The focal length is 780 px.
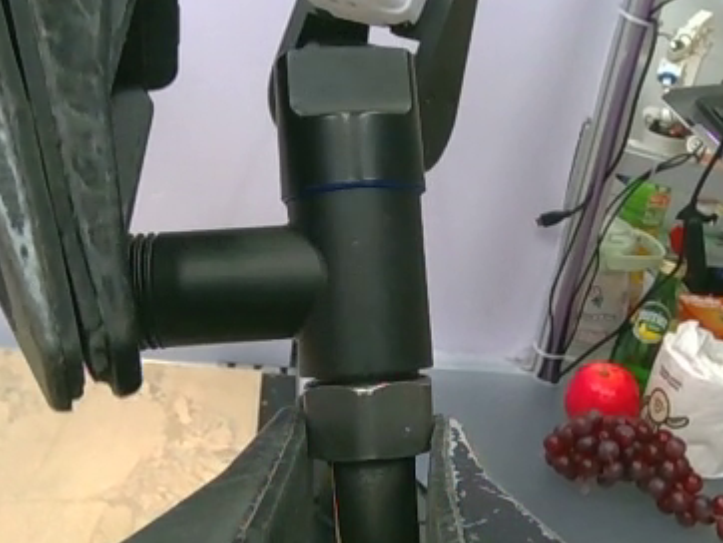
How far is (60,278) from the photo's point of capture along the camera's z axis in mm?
101

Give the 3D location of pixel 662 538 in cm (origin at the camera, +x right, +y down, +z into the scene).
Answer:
(27.0, 24.0, 67.4)

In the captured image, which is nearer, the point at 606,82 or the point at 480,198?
the point at 606,82

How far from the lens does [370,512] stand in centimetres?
13.1

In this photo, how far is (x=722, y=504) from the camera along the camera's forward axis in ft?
2.241

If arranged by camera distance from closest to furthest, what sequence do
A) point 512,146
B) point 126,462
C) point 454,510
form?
point 454,510
point 126,462
point 512,146

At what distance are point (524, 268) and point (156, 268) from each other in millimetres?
805

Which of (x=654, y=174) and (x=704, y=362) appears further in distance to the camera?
(x=654, y=174)

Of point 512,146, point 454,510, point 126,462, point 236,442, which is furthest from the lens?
point 512,146

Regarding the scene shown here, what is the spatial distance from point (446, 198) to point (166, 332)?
2.456 feet

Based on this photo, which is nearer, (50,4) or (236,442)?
(50,4)

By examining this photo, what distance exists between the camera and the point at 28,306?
100 mm

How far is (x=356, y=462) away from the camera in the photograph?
130mm

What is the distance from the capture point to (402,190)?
5.30 inches

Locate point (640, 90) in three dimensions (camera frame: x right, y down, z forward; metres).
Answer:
(0.277, -0.180, 0.763)

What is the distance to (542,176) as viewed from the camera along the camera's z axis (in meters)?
0.845

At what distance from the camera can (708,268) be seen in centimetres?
131.0

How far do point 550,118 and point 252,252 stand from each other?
0.743 metres

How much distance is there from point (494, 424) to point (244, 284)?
2.372 ft

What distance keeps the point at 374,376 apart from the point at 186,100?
716 millimetres

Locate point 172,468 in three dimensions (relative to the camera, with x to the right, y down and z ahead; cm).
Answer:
(-16.8, 17.6, 70.3)

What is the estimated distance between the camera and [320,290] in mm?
130
